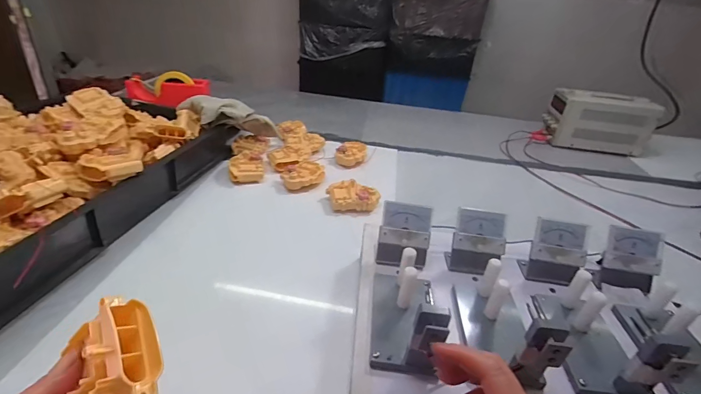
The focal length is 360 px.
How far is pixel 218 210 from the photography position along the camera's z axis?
66.2cm

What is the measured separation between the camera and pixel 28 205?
444 millimetres

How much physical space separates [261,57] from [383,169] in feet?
7.022

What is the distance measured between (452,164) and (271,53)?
6.766ft

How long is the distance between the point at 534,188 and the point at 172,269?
0.842m

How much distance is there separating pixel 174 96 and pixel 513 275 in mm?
936

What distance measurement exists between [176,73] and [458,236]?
893 millimetres

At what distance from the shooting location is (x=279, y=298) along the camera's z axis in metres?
0.517

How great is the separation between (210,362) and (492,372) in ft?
1.156

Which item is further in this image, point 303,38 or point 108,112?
point 303,38

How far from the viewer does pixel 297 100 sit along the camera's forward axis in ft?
4.408

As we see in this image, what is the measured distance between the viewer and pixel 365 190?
2.302ft

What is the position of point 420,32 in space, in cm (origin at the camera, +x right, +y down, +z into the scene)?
(41.0, -96.1, 207.7)

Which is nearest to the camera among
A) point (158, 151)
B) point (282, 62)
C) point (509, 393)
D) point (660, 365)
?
point (509, 393)

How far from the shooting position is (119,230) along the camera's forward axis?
1.811 ft

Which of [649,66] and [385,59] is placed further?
[385,59]

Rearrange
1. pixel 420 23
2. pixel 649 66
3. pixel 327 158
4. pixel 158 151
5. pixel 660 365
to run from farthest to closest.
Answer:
pixel 420 23 → pixel 649 66 → pixel 327 158 → pixel 158 151 → pixel 660 365

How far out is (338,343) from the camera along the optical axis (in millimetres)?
440

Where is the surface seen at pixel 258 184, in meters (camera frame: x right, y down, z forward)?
(-0.193, -0.027, 0.748)

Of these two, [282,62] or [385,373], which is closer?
[385,373]

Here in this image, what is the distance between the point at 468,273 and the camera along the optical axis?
46.7cm

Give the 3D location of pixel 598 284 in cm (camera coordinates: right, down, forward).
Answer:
(32.8, 11.6, 47.0)

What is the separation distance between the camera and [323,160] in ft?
2.844
